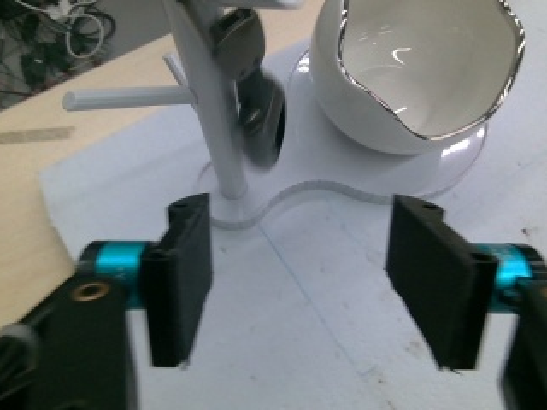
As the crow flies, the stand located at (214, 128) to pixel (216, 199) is 8.6 centimetres.
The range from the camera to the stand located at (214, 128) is 19.8 centimetres.
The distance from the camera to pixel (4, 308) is 26.9 centimetres.
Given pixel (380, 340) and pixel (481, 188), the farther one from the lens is pixel (481, 188).
